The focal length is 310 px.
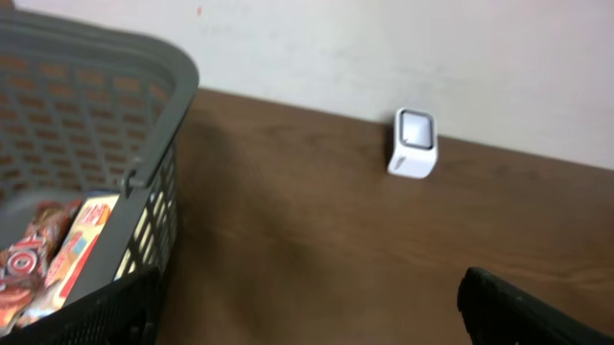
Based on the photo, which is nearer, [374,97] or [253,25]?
[253,25]

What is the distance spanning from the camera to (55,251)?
35.9cm

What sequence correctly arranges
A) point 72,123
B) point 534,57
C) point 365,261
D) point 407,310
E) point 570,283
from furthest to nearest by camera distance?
point 534,57, point 570,283, point 365,261, point 407,310, point 72,123

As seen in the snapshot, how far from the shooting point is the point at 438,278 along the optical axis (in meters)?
0.506

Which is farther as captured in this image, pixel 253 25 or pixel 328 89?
pixel 328 89

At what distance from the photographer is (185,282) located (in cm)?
42.7

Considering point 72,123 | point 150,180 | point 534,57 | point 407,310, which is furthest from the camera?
point 534,57

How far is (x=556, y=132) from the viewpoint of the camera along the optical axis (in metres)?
0.736

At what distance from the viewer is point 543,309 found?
0.223 ft

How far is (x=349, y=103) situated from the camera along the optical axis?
27.90 inches

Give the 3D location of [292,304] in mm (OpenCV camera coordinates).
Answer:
(-24, 184, 435)

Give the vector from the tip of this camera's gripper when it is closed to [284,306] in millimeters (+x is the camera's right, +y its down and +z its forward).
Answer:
(-33, 151, 336)

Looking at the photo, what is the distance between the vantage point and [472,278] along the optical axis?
9.0 cm

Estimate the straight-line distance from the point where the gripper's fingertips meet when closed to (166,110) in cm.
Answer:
19.8

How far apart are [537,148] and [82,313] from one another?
0.948 metres

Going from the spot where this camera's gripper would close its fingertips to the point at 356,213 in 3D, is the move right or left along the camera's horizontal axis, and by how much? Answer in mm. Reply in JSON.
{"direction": "right", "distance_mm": 85}

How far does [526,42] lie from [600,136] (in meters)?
0.359

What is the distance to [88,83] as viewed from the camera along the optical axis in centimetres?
31.3

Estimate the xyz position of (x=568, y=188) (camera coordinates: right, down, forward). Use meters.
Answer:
(0.612, 0.036, 0.727)

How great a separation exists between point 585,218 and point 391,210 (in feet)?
1.505

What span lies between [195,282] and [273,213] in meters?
0.161

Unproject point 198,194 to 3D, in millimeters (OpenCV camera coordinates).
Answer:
(-186, 35, 520)

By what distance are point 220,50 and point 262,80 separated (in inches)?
4.11

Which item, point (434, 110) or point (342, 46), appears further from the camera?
point (434, 110)

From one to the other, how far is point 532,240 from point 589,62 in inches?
14.41

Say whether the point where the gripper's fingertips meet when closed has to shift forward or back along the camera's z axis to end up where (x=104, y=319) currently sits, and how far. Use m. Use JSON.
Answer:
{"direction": "back", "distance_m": 0.024}

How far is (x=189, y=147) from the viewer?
0.581 metres
